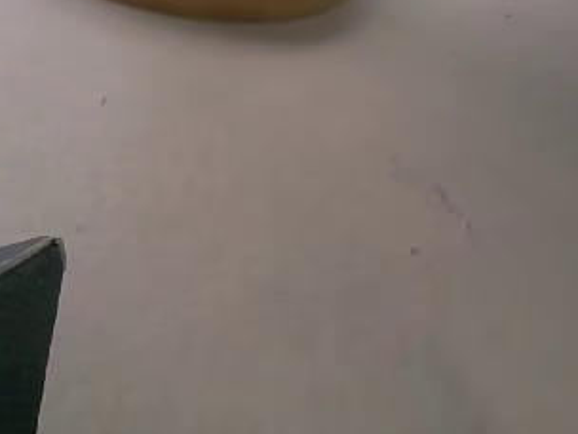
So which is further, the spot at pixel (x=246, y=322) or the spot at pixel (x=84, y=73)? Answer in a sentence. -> My answer is the spot at pixel (x=84, y=73).
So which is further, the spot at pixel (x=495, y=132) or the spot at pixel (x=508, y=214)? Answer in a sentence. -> My answer is the spot at pixel (x=495, y=132).
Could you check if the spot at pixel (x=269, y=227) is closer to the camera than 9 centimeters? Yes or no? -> No.
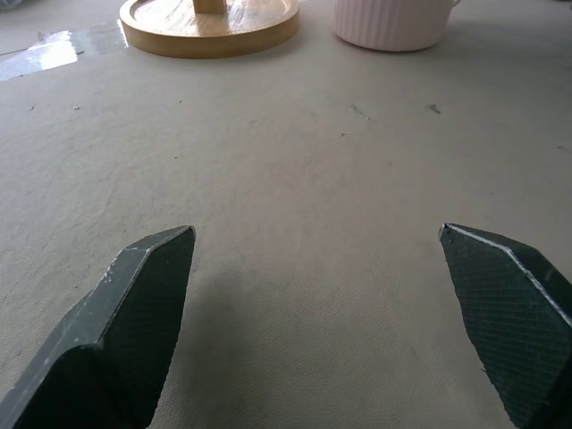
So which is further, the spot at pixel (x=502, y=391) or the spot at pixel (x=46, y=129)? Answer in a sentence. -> My answer is the spot at pixel (x=46, y=129).
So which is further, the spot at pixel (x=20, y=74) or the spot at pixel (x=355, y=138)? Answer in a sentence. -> My answer is the spot at pixel (x=20, y=74).
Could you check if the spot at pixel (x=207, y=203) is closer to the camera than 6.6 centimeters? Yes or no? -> No.
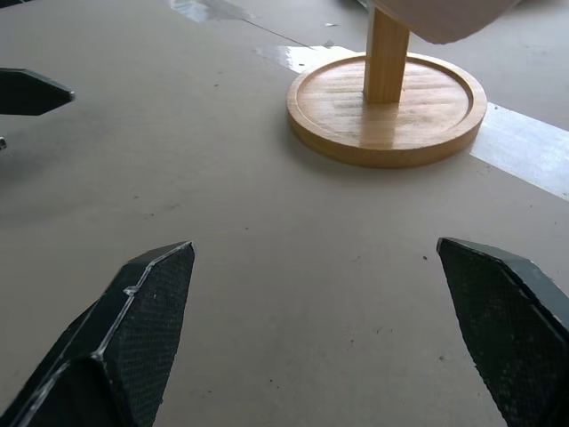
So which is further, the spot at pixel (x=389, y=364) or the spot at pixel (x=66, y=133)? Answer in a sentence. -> My answer is the spot at pixel (x=66, y=133).
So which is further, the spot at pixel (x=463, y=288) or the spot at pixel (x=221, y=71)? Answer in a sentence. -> My answer is the spot at pixel (x=221, y=71).
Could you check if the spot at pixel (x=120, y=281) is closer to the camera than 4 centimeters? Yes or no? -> No.
